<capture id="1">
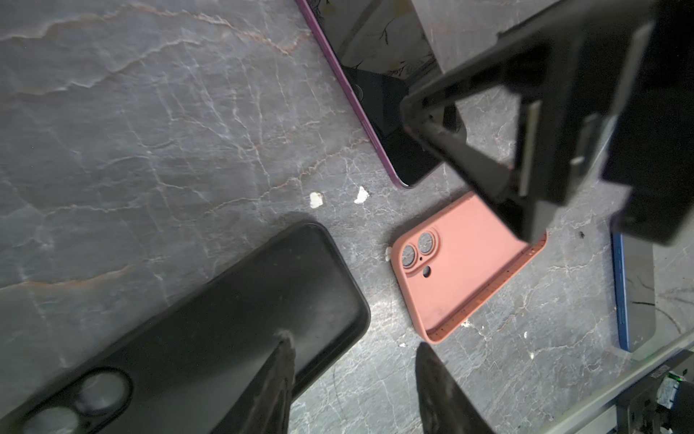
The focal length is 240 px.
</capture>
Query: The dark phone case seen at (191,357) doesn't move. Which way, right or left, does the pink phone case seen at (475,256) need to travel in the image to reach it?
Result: left
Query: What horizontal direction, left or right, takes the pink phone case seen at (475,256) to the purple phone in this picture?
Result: left
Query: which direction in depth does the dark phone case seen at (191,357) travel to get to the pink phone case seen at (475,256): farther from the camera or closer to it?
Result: farther
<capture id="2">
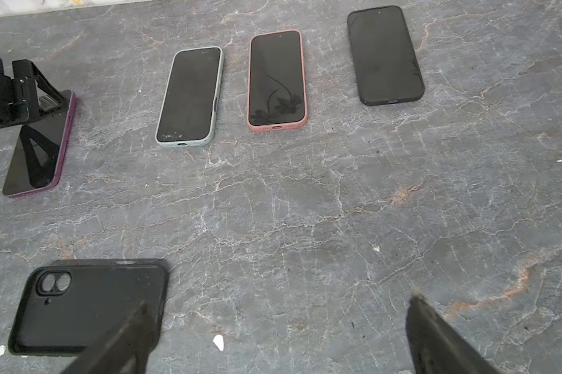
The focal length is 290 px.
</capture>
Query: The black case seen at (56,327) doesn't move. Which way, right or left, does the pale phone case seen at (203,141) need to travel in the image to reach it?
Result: left
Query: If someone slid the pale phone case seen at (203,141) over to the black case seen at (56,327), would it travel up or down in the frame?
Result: down
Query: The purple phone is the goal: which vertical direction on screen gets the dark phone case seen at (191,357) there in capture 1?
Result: up
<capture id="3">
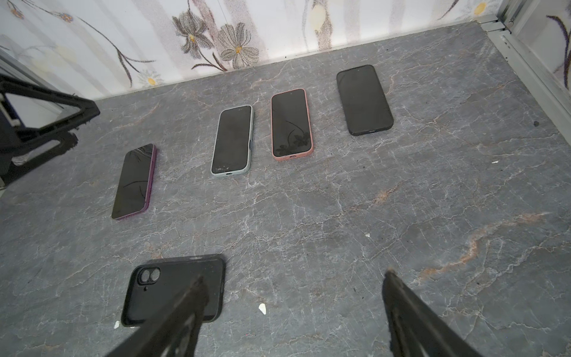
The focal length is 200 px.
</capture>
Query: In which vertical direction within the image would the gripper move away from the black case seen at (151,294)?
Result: up
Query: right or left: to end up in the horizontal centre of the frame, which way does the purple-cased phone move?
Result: right
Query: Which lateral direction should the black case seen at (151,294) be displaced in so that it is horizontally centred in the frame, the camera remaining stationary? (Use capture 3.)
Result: right
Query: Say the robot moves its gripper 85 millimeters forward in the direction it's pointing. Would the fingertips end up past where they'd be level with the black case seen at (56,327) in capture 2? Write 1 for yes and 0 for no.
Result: 0
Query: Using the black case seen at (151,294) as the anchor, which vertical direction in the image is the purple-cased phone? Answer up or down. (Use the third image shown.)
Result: up
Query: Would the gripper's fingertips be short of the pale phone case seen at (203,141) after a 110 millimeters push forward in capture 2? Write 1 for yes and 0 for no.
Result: 1
